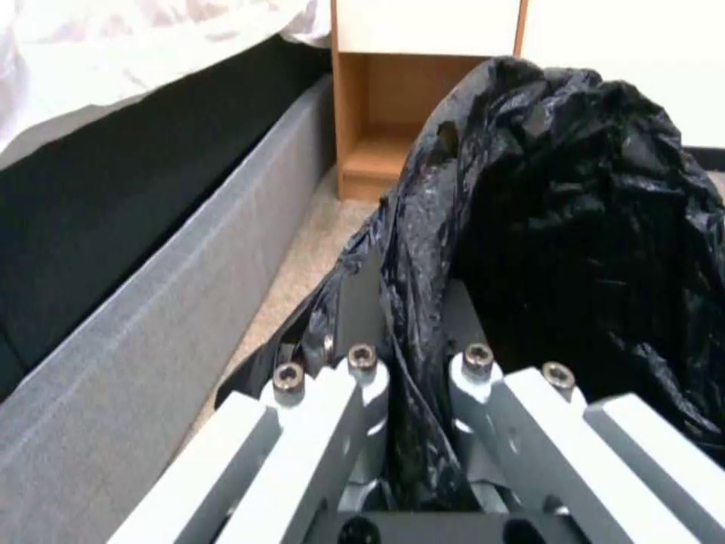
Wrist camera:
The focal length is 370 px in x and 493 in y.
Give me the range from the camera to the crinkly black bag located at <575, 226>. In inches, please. 7.3
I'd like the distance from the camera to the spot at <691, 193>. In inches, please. 6.5
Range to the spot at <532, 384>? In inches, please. 3.4
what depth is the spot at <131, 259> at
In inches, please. 17.3
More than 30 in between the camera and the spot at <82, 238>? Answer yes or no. No.
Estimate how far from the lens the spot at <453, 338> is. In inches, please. 4.3
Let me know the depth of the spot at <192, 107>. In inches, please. 20.4
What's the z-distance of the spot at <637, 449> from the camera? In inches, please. 2.9
